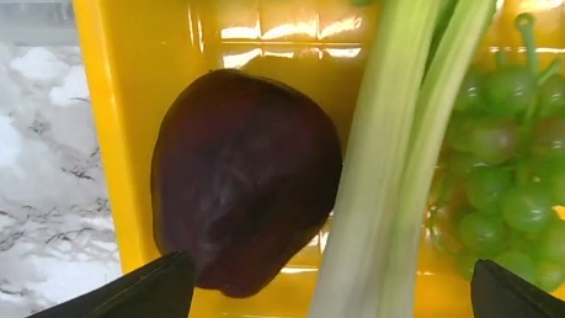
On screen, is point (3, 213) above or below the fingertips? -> above
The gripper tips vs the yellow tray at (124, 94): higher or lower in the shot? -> lower
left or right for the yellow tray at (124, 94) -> left
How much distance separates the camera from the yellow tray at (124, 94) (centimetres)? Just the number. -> 16.8
